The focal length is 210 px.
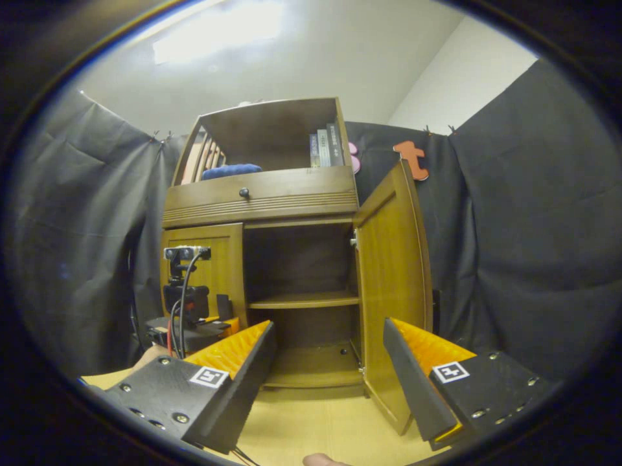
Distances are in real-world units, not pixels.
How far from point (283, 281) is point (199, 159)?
656 mm

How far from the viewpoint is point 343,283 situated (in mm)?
801

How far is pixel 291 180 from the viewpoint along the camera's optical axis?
51.1 cm

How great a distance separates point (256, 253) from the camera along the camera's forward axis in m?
0.813

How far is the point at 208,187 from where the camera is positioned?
0.515 metres

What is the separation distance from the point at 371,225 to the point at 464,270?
2.649 ft

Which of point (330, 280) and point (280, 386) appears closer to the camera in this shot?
point (280, 386)

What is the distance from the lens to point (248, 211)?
0.493m

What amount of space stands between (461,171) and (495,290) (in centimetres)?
79.5

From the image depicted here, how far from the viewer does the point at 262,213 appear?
490mm

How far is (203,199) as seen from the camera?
19.90 inches

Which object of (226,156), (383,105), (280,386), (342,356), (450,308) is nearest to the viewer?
(280,386)

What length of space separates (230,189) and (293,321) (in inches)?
23.98

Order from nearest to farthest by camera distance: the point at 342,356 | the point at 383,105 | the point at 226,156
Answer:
the point at 342,356
the point at 226,156
the point at 383,105

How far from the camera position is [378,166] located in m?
0.969

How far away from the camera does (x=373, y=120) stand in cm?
229.3

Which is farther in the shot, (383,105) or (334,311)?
(383,105)

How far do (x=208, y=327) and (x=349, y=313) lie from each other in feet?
1.947

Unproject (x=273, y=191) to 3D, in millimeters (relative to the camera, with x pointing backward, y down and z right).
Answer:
(-505, -119, -96)

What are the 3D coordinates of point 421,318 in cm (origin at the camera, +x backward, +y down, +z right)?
(-18.4, 10.6, 11.9)

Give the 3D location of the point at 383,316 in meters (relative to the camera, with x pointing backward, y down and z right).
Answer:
(-0.308, 0.160, 0.120)

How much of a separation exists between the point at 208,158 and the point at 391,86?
2.183m
